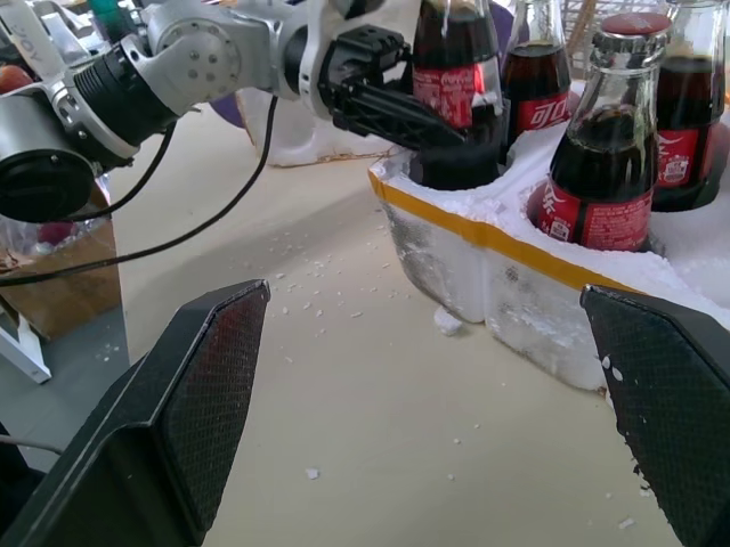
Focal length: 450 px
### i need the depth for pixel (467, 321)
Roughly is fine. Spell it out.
Three hundred fourteen millimetres.

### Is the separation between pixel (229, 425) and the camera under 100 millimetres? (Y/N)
Y.

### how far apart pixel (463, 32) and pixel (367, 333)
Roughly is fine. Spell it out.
Two hundred three millimetres.

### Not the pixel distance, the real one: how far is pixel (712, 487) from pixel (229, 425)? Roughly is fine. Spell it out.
Seventy-five millimetres.

